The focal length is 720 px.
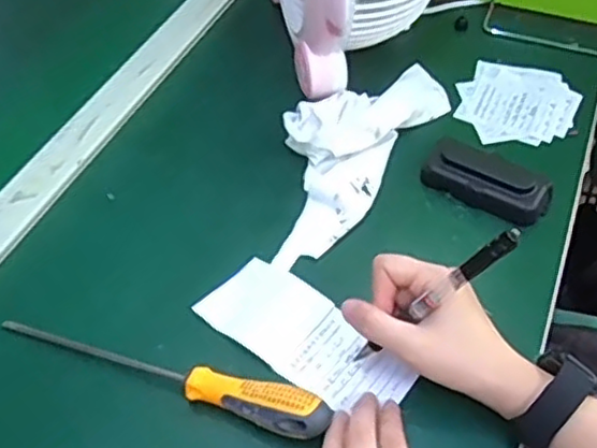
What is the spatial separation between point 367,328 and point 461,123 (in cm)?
27.3

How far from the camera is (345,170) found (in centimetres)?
60.3

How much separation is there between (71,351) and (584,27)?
566 millimetres

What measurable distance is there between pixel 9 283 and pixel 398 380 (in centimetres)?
28.7

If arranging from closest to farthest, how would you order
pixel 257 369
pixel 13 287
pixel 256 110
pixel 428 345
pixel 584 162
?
1. pixel 428 345
2. pixel 257 369
3. pixel 13 287
4. pixel 584 162
5. pixel 256 110

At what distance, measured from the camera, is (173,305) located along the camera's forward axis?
1.778 ft

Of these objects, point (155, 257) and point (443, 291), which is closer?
point (443, 291)

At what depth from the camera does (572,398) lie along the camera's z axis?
1.398 feet

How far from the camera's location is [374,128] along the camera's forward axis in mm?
627

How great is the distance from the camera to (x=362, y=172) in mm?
603

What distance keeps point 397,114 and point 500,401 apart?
296 millimetres

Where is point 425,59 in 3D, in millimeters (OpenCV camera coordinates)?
(124, -161, 697)

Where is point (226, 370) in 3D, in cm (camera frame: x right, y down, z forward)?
(-4.7, 9.9, 50.5)

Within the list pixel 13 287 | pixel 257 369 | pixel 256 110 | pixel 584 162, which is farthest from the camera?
pixel 256 110

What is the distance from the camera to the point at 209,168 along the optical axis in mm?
637

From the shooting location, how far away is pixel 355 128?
63.1 centimetres

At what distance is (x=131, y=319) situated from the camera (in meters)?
0.541

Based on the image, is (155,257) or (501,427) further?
(155,257)

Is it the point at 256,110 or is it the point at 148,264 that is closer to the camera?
the point at 148,264

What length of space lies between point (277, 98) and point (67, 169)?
7.42 inches

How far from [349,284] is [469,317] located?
0.426 feet

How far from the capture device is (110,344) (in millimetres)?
528

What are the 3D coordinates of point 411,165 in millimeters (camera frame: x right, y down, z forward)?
(95, -49, 602)
